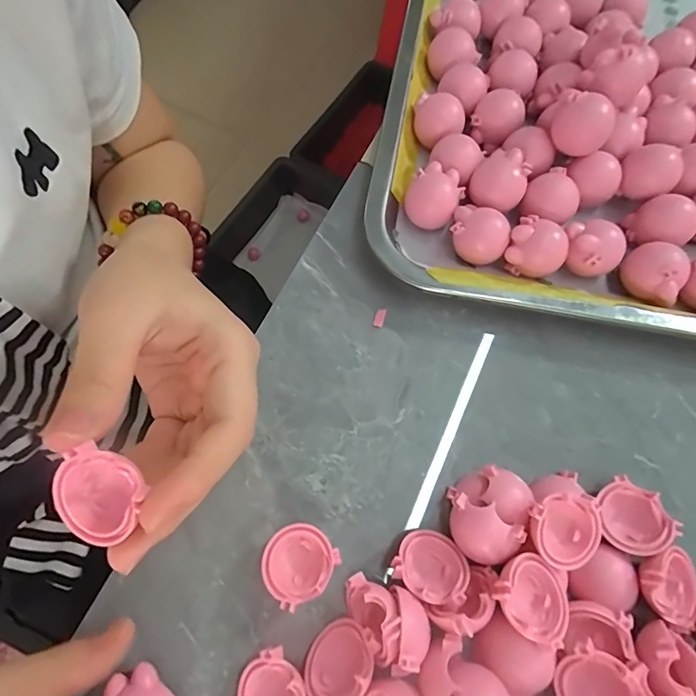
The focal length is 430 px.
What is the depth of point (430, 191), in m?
0.228
